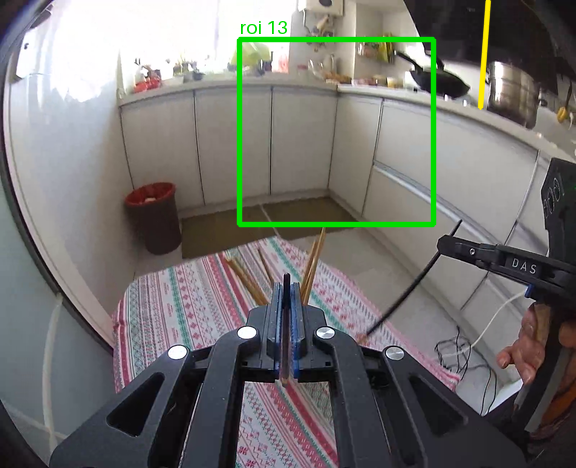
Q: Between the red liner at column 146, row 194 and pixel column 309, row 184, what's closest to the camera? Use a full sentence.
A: Comparing the red liner at column 146, row 194 and pixel column 309, row 184, the smaller distance from the camera belongs to the red liner at column 146, row 194.
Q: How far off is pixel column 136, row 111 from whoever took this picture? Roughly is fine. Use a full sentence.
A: From the viewpoint of this photo, pixel column 136, row 111 is 768 millimeters away.
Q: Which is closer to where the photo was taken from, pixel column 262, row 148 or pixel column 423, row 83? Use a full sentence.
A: Of the two, pixel column 262, row 148 and pixel column 423, row 83, the one nearest the camera is pixel column 423, row 83.
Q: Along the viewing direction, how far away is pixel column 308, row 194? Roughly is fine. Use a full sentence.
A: The camera is separated from pixel column 308, row 194 by 1455 millimeters.
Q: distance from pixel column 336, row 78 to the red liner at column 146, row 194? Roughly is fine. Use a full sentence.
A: A straight line from pixel column 336, row 78 to the red liner at column 146, row 194 would be 1343 millimeters long.
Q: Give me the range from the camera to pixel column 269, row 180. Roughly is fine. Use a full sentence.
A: The z-distance from the camera to pixel column 269, row 180 is 1290 millimeters.
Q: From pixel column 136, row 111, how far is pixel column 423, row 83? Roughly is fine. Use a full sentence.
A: Measured point to point, pixel column 136, row 111 and pixel column 423, row 83 are 1392 millimeters apart.
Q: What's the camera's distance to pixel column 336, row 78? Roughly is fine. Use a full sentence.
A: In this image, the depth of pixel column 336, row 78 is roughly 1171 millimeters.
